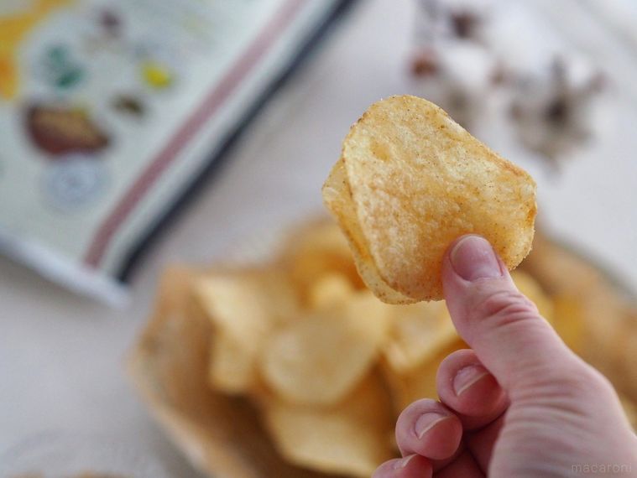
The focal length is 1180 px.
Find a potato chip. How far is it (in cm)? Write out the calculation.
Position in the image: (424, 198)
Opposite edges: (333, 169), (533, 231)
Size in pixels = sqrt((533 - 333)^2 + (231 - 169)^2) = 209 px
Actual size: about 5.3 cm
Distance = focal length * actual size / size in pixels = 1180 * 5.3 / 209 = 29.9 cm
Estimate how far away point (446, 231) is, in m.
0.30
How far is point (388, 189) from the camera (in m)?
0.29
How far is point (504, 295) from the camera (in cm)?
28.7
